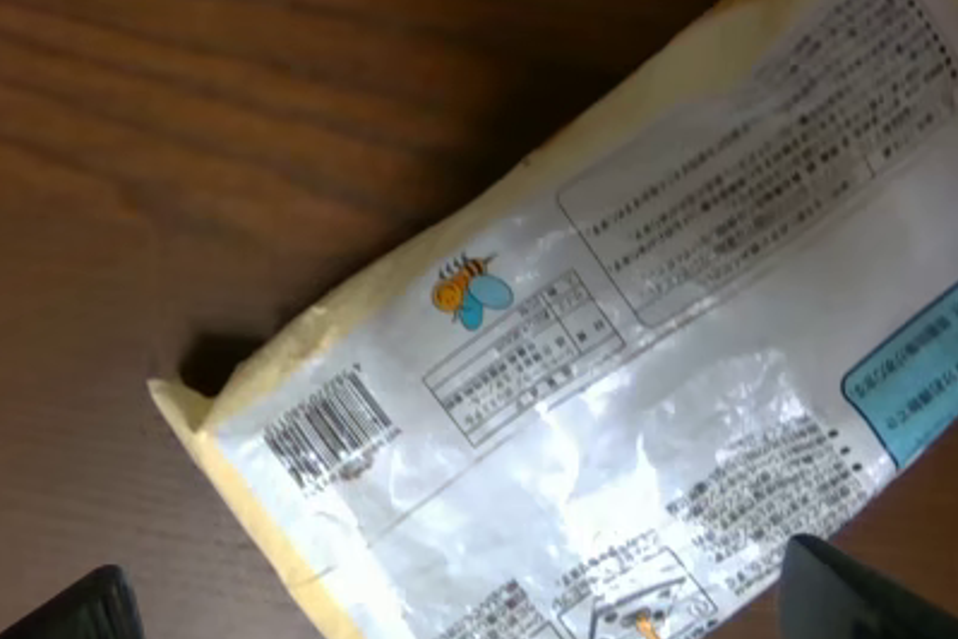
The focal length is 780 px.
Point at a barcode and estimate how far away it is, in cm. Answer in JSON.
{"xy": [325, 438], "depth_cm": 16.8}
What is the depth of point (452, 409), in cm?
16.9
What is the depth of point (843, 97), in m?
0.154
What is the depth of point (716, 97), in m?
0.160
